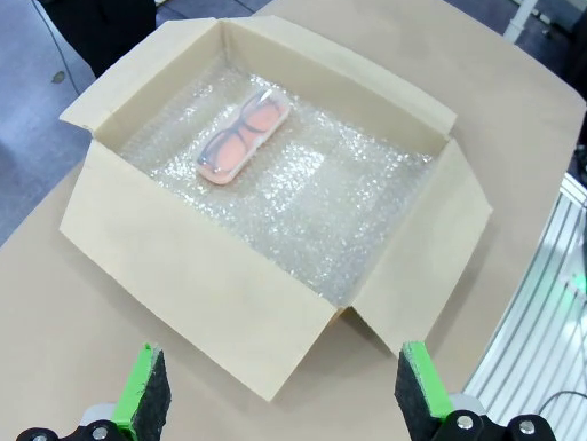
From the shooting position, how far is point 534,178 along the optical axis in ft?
1.94

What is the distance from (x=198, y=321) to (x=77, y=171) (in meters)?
0.31

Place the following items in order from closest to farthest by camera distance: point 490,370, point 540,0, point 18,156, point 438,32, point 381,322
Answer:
point 381,322, point 490,370, point 438,32, point 18,156, point 540,0

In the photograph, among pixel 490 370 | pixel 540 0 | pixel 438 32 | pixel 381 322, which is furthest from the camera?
pixel 540 0

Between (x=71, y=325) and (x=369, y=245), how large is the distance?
38.8 centimetres

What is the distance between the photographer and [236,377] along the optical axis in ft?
1.39

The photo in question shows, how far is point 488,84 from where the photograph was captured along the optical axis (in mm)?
661

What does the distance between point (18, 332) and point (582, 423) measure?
37.17 inches

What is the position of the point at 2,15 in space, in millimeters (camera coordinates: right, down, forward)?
(-1856, -1378, 1990)

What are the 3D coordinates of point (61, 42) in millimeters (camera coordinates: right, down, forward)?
(-1238, -985, 1862)

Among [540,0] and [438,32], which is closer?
[438,32]

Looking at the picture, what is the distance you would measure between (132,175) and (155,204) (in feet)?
0.15

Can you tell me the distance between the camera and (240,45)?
56.7 cm

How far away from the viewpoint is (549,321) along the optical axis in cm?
65.0

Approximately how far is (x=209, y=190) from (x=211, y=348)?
0.21 meters

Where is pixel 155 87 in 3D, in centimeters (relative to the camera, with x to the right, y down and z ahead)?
(-18.2, -18.0, 51.5)

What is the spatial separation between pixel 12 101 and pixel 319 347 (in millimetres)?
2051

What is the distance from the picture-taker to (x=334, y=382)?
456 mm

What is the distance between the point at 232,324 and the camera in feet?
1.37

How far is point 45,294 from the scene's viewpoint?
1.546 feet

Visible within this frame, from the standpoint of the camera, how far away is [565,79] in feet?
5.54

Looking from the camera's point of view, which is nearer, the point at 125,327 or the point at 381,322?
the point at 381,322

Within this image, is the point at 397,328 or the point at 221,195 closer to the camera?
the point at 397,328
